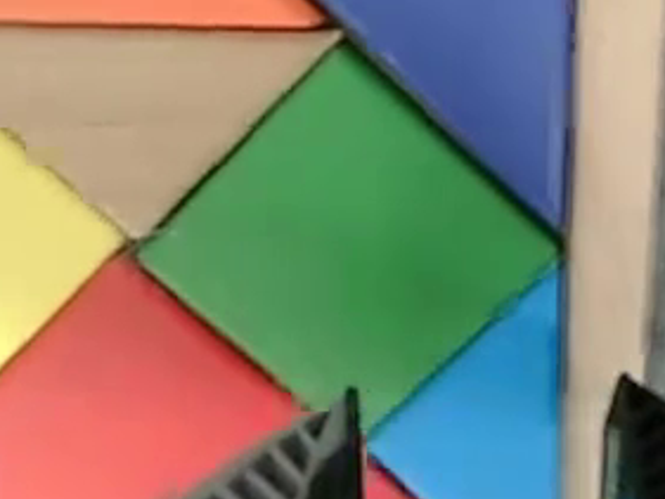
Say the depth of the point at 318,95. 12.6 centimeters
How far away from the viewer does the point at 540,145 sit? 12.7 centimeters
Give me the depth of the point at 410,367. 14.1 centimeters
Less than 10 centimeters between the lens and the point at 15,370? Nope
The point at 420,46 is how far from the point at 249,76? 2.0 centimeters
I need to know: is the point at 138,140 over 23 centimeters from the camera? Nope
